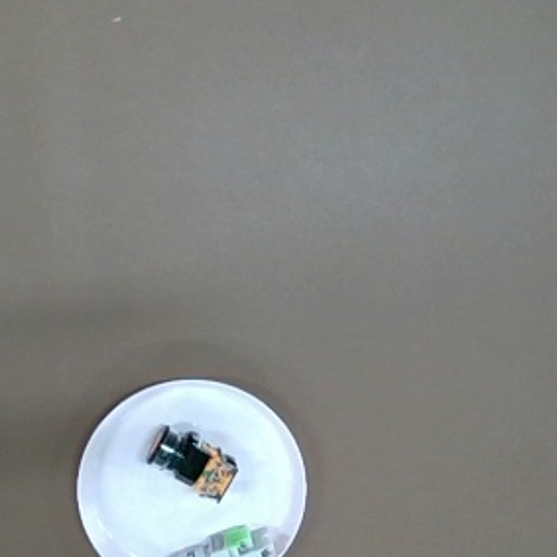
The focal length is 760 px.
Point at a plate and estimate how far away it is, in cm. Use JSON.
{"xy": [138, 514], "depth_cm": 62.9}
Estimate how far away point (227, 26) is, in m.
0.58
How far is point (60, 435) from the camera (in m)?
0.62
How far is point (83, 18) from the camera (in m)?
0.58
